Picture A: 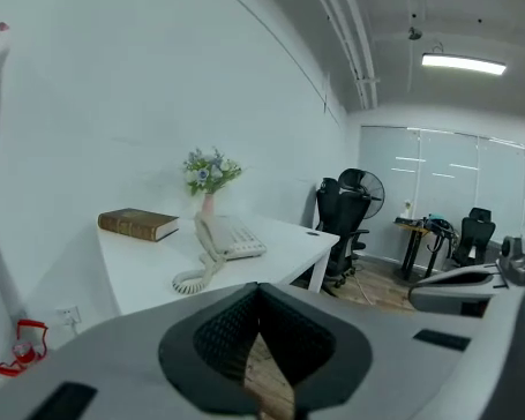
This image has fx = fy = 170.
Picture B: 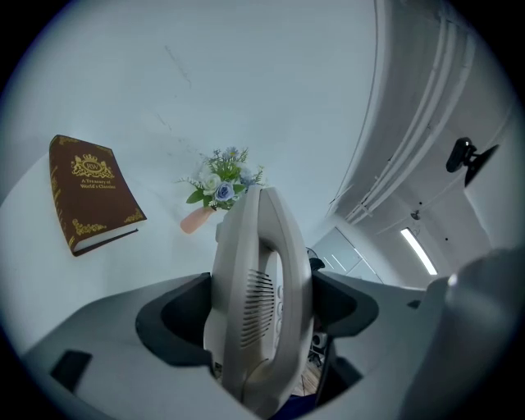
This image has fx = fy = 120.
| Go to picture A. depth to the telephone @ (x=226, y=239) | 0.436 m |
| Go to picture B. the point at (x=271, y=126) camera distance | 0.420 m |
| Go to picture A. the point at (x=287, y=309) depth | 0.080 m |
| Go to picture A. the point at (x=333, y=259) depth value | 1.411 m |
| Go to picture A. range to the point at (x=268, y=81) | 1.075 m |
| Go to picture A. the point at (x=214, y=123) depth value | 0.818 m |
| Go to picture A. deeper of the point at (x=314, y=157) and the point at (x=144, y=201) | The point at (x=314, y=157) |
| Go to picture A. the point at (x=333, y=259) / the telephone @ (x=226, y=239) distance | 1.240 m |
